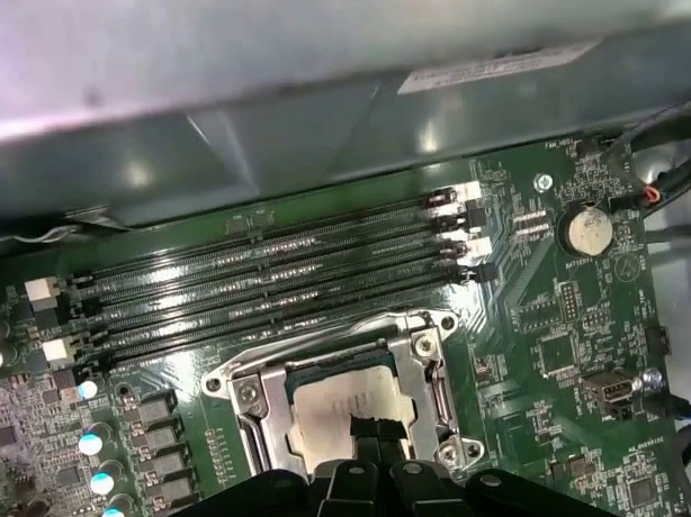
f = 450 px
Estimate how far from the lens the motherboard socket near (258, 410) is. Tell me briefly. Approximately 16.8 centimeters.
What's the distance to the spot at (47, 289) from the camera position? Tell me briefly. Around 14.3 centimeters.
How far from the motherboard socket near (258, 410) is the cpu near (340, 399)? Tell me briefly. Straight line: 3.1 centimeters.
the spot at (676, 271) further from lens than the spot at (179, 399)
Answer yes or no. Yes.
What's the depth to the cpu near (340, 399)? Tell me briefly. That's 16.9 centimeters.
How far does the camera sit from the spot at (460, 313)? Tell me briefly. I'd estimate 18.2 centimeters.
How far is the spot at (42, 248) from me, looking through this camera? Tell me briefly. 15.7 centimeters or so.
